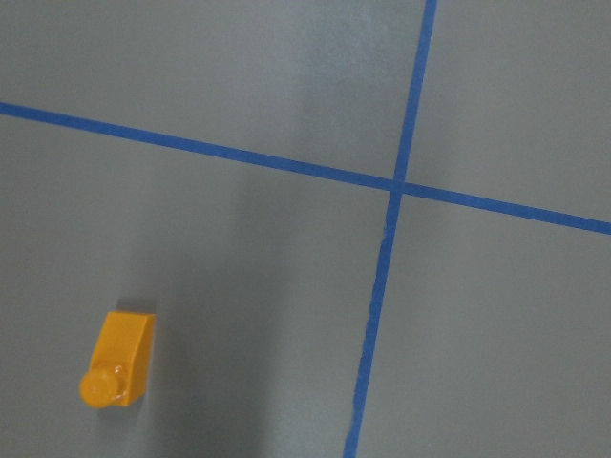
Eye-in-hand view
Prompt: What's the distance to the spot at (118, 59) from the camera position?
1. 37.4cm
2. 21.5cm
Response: 1

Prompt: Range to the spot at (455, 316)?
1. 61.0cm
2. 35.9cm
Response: 2

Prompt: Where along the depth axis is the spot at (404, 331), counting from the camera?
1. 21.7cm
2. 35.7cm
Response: 2

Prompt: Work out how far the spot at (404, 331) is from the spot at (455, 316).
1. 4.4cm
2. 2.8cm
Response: 1

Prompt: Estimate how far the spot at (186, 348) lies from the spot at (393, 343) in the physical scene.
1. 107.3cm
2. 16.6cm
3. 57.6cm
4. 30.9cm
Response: 2

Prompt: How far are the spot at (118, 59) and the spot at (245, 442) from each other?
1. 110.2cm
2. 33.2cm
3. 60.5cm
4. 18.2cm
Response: 2

